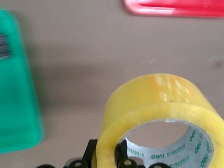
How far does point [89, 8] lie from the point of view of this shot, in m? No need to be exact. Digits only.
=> 0.41
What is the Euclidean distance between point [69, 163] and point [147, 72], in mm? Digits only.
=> 394
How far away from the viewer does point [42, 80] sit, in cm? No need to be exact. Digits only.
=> 44
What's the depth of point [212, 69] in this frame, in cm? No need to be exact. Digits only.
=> 52
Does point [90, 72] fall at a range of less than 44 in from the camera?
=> Yes
